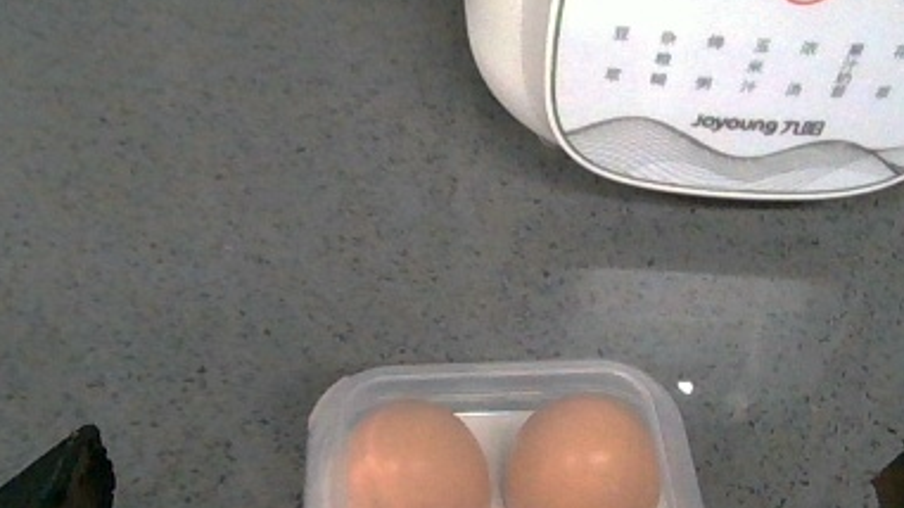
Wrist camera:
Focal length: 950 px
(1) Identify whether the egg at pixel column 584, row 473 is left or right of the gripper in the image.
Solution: right
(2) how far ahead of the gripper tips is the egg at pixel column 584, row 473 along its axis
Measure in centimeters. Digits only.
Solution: 10.4
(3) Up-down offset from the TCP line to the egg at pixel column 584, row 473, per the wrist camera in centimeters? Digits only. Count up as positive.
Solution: -9.6
